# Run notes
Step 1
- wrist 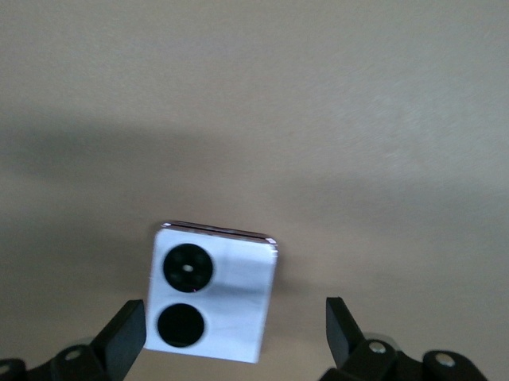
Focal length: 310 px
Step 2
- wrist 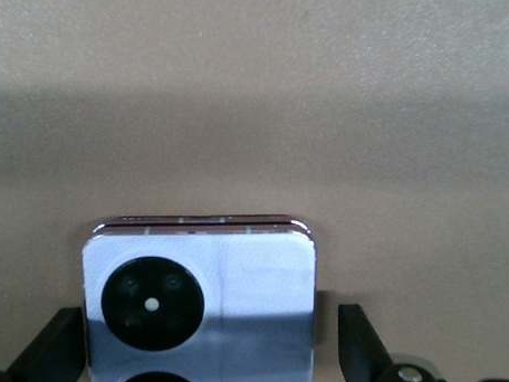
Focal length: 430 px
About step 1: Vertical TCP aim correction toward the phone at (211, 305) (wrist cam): Down.
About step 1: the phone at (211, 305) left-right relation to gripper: Left.
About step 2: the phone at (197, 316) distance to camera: 0.130 m.
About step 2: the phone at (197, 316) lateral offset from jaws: Left 0.002 m.
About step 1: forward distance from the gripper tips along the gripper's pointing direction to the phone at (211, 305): 0.020 m.
